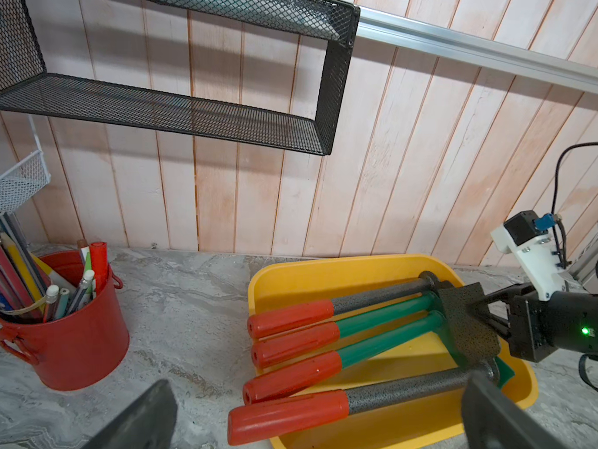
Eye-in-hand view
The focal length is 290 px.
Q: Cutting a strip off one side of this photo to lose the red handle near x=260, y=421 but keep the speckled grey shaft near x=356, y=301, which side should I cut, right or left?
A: left
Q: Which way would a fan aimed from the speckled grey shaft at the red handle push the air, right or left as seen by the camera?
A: left
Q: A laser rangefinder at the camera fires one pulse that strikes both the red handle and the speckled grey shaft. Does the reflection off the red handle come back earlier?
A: yes
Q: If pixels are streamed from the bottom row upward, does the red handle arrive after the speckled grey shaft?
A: no
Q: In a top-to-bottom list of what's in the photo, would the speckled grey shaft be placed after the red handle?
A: no
